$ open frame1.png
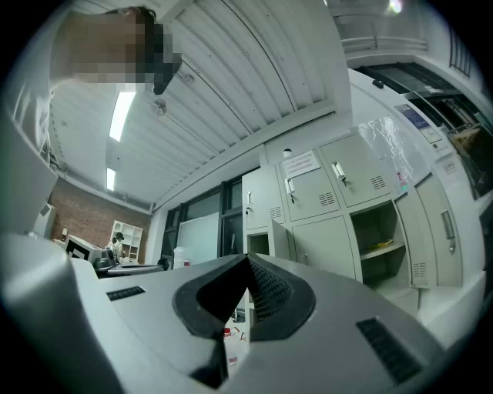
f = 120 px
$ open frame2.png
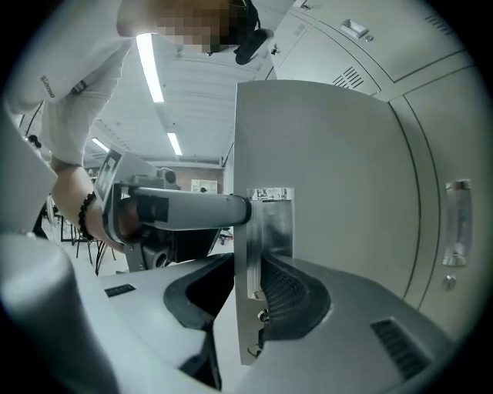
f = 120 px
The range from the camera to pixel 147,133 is 2.22 m.
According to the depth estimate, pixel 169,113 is 1.87 m from the camera.
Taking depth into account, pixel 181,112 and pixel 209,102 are 0.64 m apart.
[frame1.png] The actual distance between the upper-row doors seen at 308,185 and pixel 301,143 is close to 0.92 m.
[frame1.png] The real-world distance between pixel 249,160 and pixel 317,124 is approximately 1.10 m.
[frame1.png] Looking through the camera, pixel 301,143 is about 1.27 m away.
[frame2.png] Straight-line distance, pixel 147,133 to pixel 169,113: 1.00 m.
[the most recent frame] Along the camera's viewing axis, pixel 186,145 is 3.04 m out.
